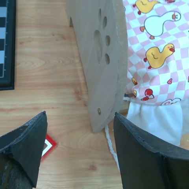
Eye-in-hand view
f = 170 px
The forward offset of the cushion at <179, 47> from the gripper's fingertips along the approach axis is 14 cm.
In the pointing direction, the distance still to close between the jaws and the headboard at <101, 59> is 12 cm.
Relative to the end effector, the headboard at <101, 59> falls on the right.
